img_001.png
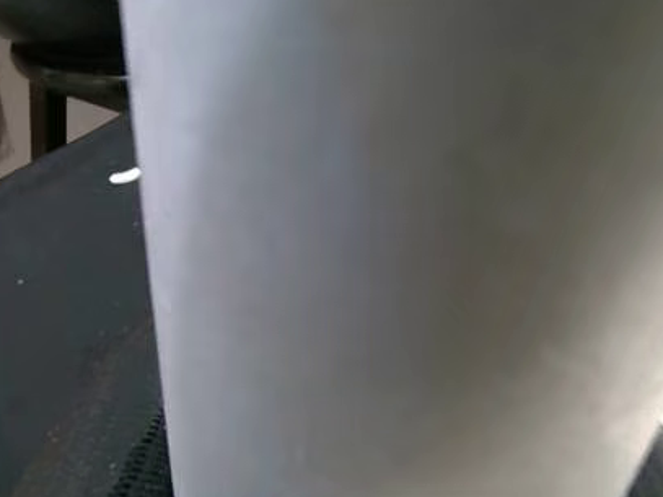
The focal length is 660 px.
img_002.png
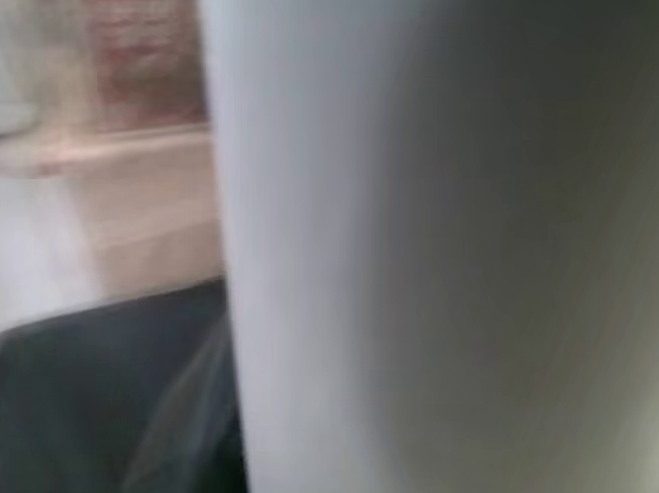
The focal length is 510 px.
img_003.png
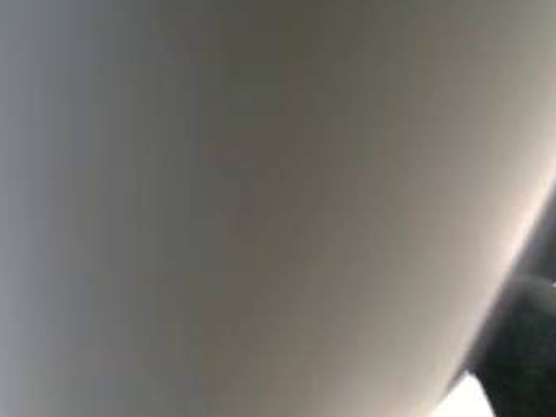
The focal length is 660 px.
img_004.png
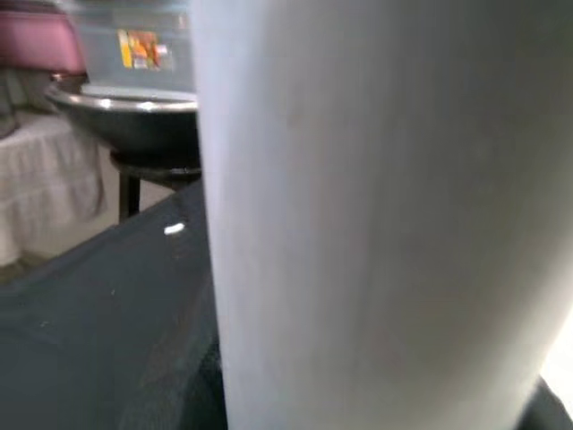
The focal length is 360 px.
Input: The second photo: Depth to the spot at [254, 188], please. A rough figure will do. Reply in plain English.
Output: Roughly 5cm from the viewpoint.
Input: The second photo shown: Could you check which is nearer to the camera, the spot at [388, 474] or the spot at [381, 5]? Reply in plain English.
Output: The spot at [381, 5] sits closer.
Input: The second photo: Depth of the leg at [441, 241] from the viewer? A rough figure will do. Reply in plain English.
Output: Estimated at 5cm.
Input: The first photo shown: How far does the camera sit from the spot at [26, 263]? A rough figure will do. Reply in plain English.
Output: 30cm or so.
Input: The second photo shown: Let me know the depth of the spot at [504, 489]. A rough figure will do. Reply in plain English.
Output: Roughly 6cm from the viewpoint.
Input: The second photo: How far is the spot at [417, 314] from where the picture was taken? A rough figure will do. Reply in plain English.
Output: Approximately 5cm.
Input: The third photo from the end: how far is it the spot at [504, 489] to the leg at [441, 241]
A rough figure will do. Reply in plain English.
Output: They're about 4cm apart.
